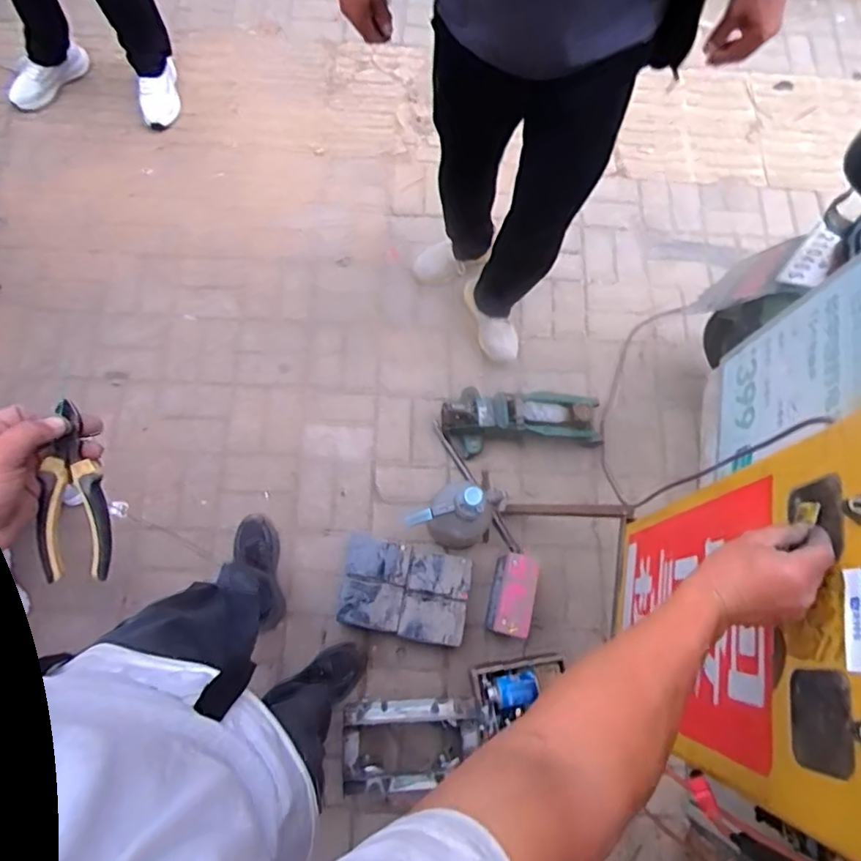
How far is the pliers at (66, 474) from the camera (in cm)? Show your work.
Edges: (59, 403), (59, 580)
Physical span across the view ~ 15.4 cm
Span in the image = 580 - 403 = 177 px
Focal length ~ 550 px
Distance = focal length * physical span / span in the image = 550 * 15.4 / 177 = 47.9 cm
